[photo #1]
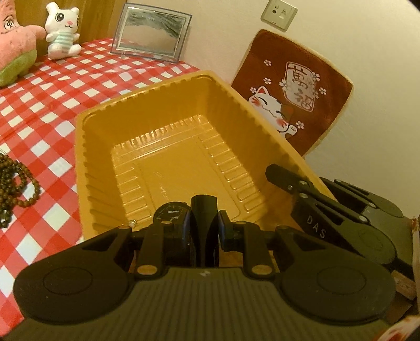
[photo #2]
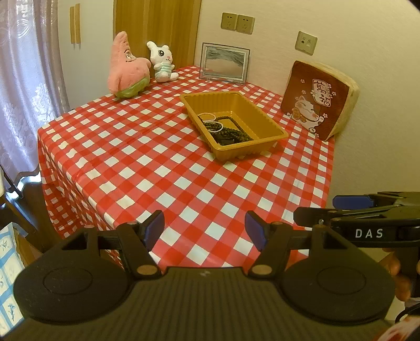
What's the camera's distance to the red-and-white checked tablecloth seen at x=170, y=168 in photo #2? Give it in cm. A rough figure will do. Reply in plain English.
The depth is 42 cm.
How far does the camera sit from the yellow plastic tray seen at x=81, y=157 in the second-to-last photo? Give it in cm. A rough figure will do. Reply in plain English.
It's roughly 18 cm from the lens.
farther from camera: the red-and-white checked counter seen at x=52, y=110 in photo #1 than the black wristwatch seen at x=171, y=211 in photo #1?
Yes.
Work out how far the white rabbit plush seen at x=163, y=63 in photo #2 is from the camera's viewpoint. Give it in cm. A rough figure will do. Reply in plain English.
Looks like 71 cm.
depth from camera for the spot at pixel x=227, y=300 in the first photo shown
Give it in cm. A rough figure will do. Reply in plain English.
Close to 5 cm.
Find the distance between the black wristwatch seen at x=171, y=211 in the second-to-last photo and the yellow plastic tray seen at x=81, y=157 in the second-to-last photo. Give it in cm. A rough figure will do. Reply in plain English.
They're about 12 cm apart.
